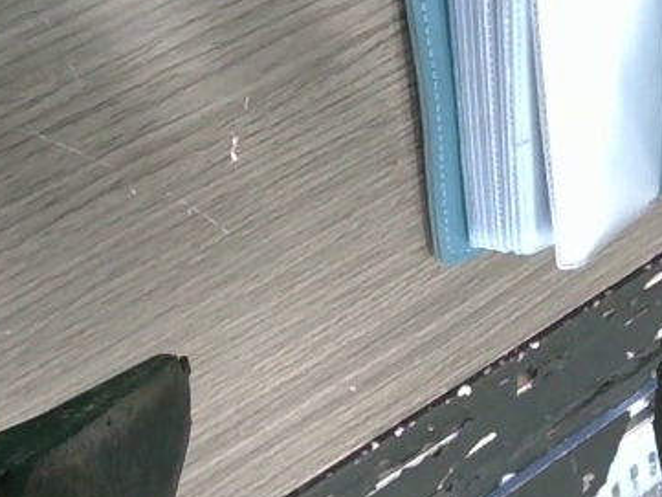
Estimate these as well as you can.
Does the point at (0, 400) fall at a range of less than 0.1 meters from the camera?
nope
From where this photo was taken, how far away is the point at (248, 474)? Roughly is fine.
0.25 meters
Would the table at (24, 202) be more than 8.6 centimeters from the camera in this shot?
yep
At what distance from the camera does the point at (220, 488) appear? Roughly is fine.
0.25 meters
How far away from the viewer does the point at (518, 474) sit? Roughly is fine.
0.31 meters
